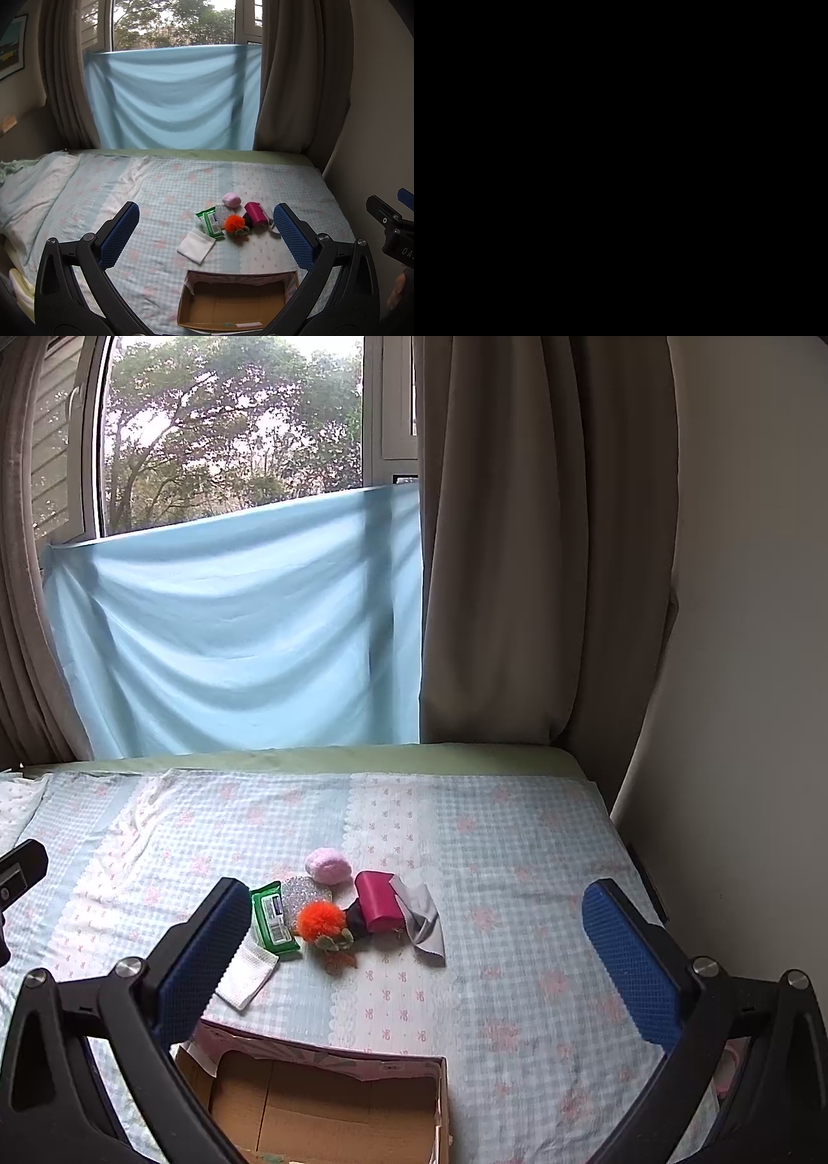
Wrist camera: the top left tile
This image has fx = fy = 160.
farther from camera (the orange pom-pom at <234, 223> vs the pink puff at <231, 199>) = pink puff
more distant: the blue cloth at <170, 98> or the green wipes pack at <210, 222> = blue cloth
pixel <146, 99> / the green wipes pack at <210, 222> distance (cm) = 89
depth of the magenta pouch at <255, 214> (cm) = 55
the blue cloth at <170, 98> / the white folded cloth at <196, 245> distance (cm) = 88
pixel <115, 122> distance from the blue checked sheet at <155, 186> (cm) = 73
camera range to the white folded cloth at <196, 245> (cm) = 50
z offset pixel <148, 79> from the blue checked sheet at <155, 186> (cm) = 19
